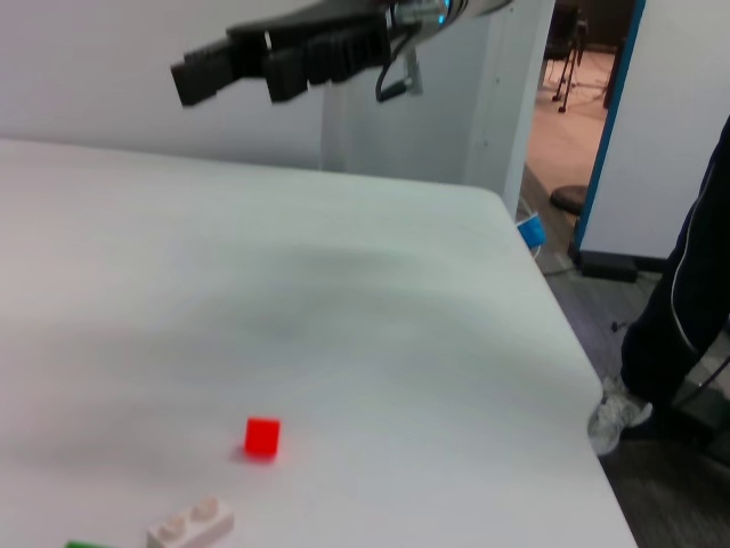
(1) How far is it from the red cube at pixel (260,436) over to the white brick at pixel (191,524)?
Options: 6.1 cm | 14.2 cm | 4.0 cm | 9.3 cm
Solution: 6.1 cm
(2) Which sits closer to the camera, the white brick or the red cube, in this frame?
Options: the red cube | the white brick
Solution: the white brick
(3) How wide is the red cube, for grasping purposes in cm?
Solution: 1.7 cm
